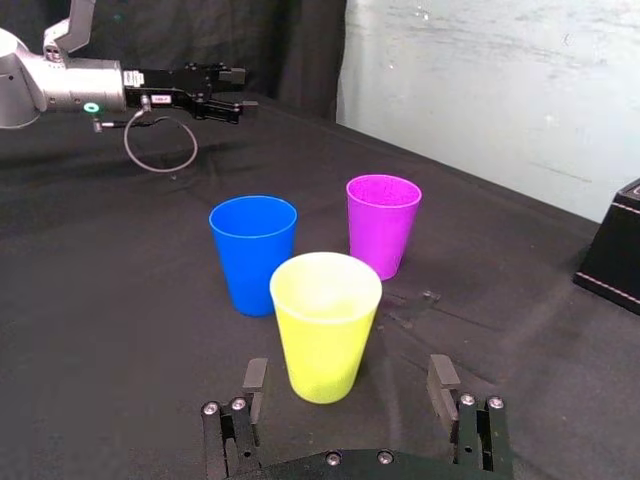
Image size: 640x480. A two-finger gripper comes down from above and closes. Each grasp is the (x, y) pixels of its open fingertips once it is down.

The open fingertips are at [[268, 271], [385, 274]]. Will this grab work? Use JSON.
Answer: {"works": false, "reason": "slips"}

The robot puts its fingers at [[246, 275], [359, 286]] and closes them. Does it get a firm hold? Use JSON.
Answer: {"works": false, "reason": "slips"}

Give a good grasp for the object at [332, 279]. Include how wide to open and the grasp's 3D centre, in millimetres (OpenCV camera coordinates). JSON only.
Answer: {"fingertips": [[255, 317], [393, 324]], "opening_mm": 84, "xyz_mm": [0, 45, 239]}

